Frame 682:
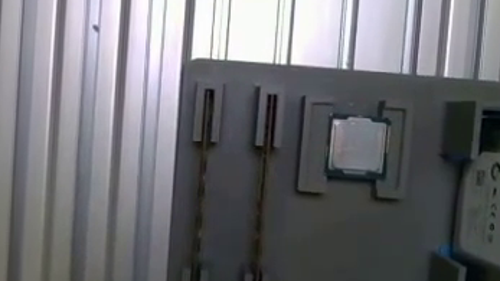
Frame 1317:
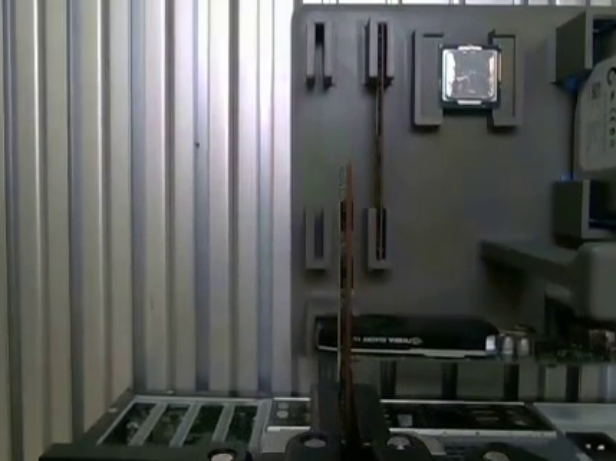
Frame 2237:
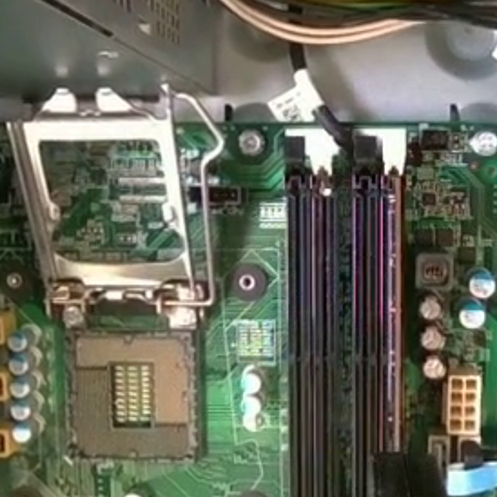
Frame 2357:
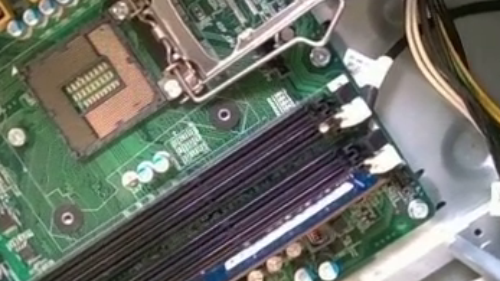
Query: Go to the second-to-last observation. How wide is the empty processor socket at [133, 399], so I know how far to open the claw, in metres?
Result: 0.040 m.
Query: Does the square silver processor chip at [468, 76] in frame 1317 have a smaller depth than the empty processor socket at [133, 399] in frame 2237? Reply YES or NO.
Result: NO.
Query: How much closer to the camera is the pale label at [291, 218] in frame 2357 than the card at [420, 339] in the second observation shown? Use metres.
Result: 0.070 m.
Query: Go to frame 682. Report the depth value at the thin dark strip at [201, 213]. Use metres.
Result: 0.345 m.
